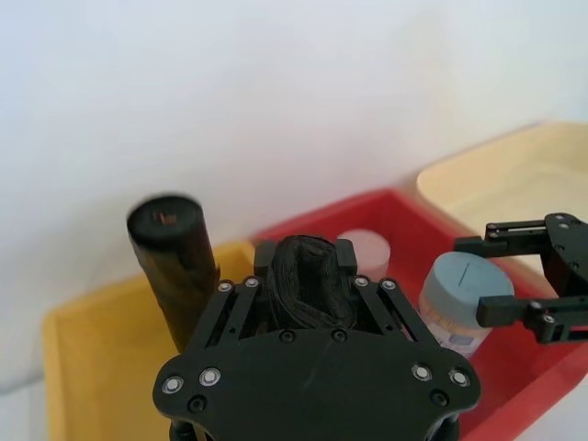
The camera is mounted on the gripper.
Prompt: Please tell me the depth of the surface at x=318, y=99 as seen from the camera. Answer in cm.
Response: Approximately 32.3 cm.

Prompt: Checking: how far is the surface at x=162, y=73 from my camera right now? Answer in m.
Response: Approximately 0.237 m.

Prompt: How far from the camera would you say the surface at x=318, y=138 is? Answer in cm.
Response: Approximately 34.5 cm.

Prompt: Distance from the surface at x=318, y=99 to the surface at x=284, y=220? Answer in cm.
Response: Approximately 12.3 cm.

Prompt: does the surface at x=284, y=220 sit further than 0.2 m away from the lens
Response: Yes.

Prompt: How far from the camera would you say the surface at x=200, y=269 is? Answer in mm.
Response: Approximately 241 mm.

